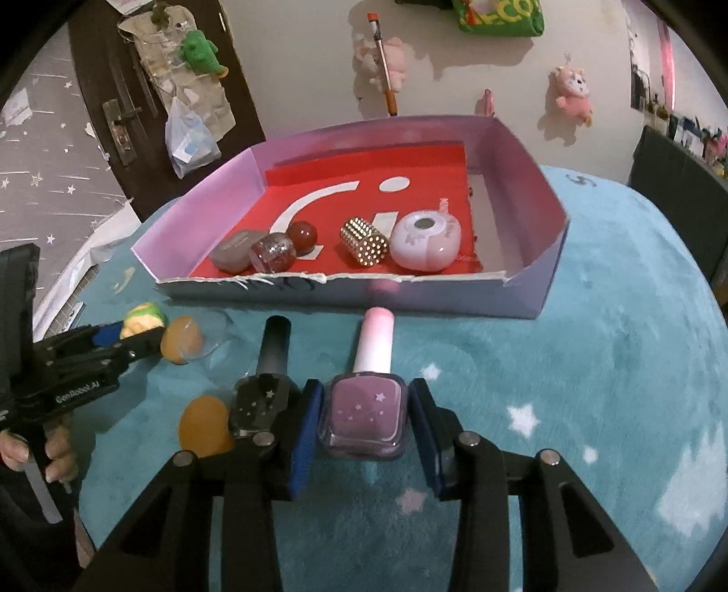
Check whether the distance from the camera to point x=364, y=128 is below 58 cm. yep
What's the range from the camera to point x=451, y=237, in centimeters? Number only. 16.3
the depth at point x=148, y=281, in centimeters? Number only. 27.8
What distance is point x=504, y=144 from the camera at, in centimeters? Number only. 19.8
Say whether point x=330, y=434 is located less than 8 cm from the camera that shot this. nope
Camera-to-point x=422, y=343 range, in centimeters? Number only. 14.9
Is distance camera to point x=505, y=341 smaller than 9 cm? nope
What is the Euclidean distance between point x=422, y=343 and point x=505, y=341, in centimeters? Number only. 4.7
